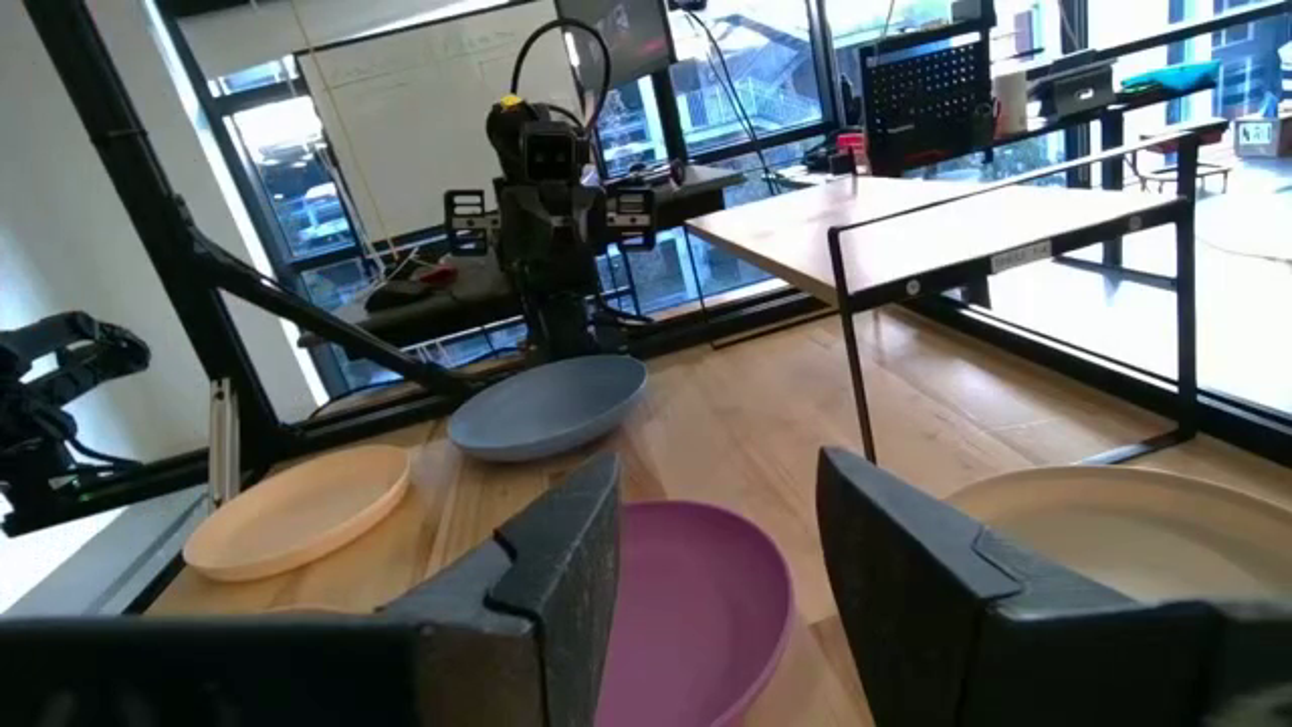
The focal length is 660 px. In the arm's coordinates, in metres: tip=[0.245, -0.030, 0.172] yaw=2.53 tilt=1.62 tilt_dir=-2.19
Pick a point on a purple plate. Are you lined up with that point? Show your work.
Purple plate: at (699, 586)
Going straight down, the gripper lands: below the picture
Error right in the picture: about -0.029 m
Error up in the picture: about 0.213 m
Picture right, in the arm's axes = (cos(yaw), sin(yaw)) = (cos(2.53), sin(2.53)) = (-0.819, 0.574)
Picture up, in the arm's axes = (-sin(yaw), cos(yaw)) = (-0.574, -0.819)
Move = error right * picture right + error up * picture up = -0.029 * (-0.819, 0.574) + 0.213 * (-0.574, -0.819) = (-0.099, -0.191) m
New position = tip + move = (0.245, -0.030) + (-0.099, -0.191) = (0.146, -0.221) m
Length of the move = sqrt((-0.099)^2 + (-0.191)^2) = 0.215 m
Lined up (within 0.02 m)? 0.215 >= 0.02, so no
